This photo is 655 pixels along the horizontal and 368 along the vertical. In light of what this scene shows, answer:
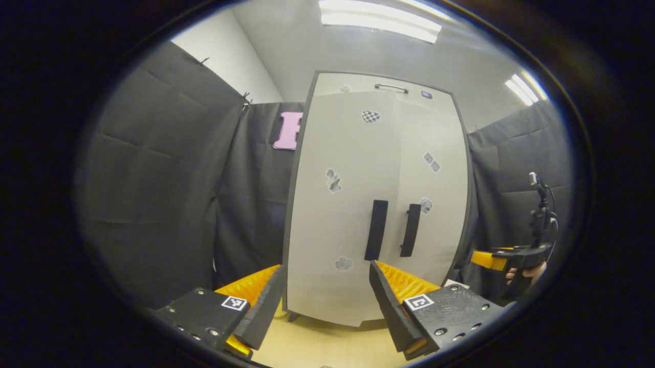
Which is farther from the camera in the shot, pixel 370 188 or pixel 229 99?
pixel 229 99

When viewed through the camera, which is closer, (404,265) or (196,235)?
(404,265)

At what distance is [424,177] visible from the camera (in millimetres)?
421

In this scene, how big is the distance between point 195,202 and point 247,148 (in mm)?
565

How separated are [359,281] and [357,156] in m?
0.420

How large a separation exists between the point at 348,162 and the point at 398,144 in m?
0.165

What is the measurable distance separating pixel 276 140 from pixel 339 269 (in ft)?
3.340

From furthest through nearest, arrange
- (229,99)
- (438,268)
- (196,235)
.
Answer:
(229,99) > (196,235) > (438,268)

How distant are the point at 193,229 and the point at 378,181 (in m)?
1.015

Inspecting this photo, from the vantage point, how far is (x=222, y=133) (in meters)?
0.949

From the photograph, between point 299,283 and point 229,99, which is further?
point 229,99

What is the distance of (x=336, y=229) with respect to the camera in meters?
0.428

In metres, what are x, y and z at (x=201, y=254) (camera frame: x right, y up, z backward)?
(-0.797, -0.498, -0.702)

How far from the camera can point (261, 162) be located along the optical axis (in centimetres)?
105.2

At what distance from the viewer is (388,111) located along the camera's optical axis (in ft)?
1.485

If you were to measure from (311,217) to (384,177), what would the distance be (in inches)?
9.26

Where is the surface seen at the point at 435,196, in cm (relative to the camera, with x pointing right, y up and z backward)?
(31.9, -3.9, -41.2)

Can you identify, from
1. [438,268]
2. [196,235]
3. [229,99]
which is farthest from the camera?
[229,99]

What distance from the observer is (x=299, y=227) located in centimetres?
43.9

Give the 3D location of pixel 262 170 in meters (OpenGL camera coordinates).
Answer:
(-0.447, 0.113, -1.042)

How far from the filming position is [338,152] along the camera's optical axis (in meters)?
0.452

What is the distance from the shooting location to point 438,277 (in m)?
0.368

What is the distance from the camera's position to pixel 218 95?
80.7 centimetres
